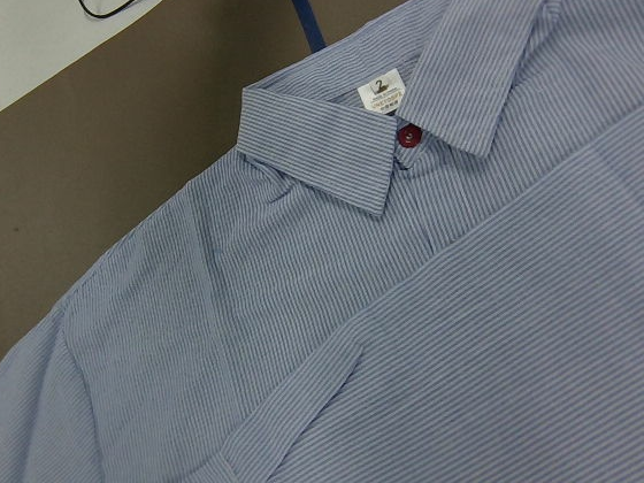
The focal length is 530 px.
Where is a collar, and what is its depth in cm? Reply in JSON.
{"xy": [466, 28], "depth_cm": 28.9}
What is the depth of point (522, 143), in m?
0.276
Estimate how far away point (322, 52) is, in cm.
34.3
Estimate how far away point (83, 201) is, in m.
0.404
